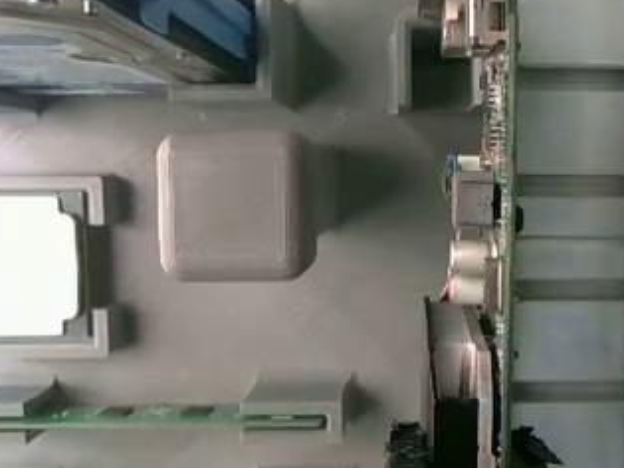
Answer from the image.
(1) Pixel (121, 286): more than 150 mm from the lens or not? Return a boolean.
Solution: True
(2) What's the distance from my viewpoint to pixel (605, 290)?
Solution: Approximately 285 mm.
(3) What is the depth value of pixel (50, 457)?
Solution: 314 mm.
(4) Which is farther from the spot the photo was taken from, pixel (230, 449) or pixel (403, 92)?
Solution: The farther one is pixel (230, 449).
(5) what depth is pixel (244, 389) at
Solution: Close to 302 mm.
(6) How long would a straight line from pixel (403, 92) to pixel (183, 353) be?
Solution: ~131 mm
